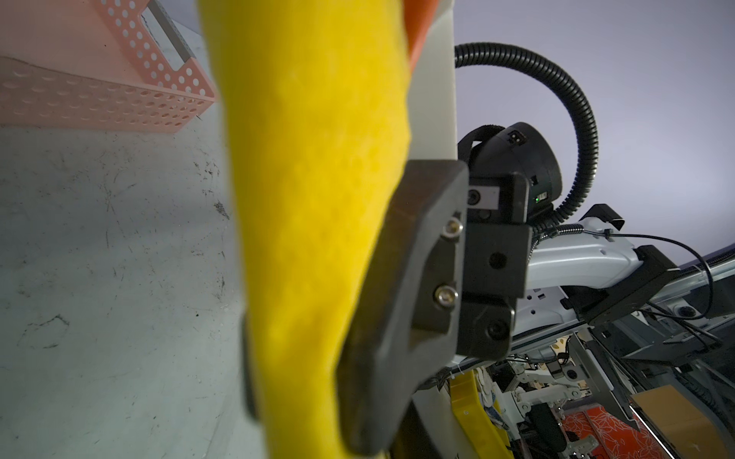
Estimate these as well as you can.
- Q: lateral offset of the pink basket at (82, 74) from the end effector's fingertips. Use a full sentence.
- The TCP must translate sideways to align with the pink basket at (82, 74), by 22.3 centimetres left.
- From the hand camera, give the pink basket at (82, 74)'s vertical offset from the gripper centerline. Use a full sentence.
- For the arm to point straight at the pink basket at (82, 74), its up/down shift in the gripper's own frame is 9.7 centimetres up.
